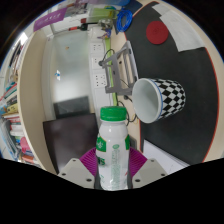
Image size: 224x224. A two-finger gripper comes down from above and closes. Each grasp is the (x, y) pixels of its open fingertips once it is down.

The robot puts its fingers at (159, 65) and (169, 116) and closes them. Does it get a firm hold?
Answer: No

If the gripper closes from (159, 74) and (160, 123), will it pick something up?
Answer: Yes

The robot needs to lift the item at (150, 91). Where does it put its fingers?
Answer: [[150, 76], [158, 122]]

